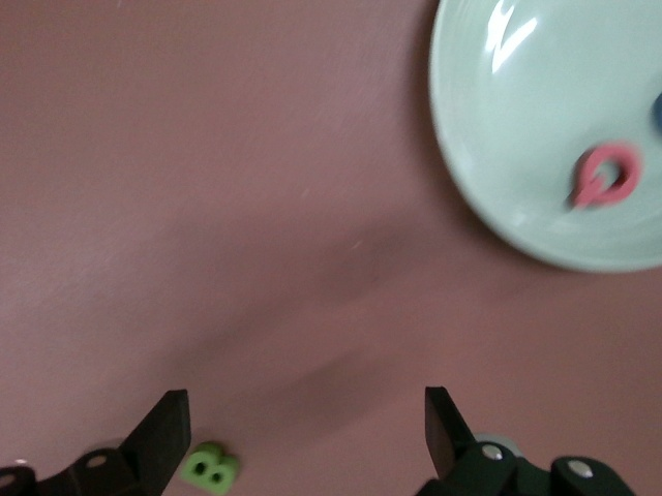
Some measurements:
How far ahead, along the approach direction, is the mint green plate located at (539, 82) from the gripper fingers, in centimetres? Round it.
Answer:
6 cm
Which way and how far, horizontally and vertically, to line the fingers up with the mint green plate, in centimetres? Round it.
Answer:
12 cm right / 14 cm up
